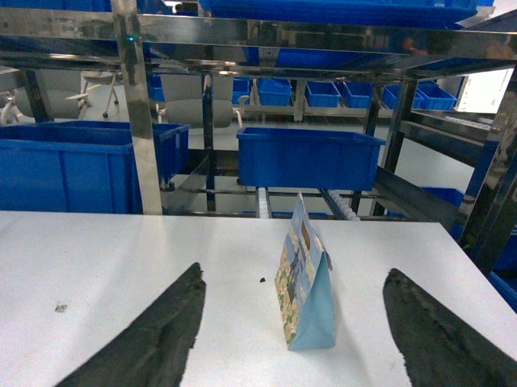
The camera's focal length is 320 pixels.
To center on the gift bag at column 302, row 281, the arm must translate right.
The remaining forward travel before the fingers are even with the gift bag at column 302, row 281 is 20.0 centimetres.
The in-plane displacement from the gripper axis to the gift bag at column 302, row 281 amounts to 3.0 centimetres right and 19.9 centimetres down.
